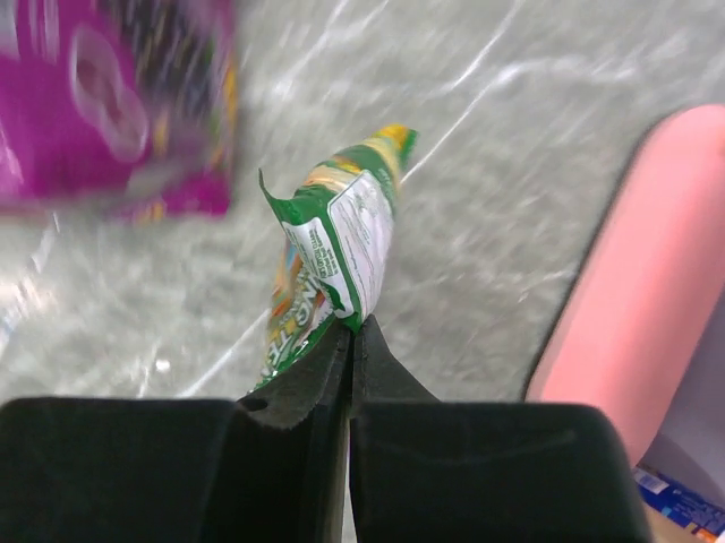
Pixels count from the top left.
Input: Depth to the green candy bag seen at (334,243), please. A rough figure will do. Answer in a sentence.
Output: The depth of the green candy bag seen at (334,243) is 12 centimetres.
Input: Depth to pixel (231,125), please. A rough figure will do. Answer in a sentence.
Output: The depth of pixel (231,125) is 24 centimetres.
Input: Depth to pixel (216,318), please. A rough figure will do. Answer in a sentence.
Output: The depth of pixel (216,318) is 29 centimetres.
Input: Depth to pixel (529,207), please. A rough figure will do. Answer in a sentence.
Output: The depth of pixel (529,207) is 38 centimetres.
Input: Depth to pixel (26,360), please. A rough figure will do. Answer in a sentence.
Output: The depth of pixel (26,360) is 25 centimetres.
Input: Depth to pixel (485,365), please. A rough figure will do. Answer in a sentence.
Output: The depth of pixel (485,365) is 39 centimetres.
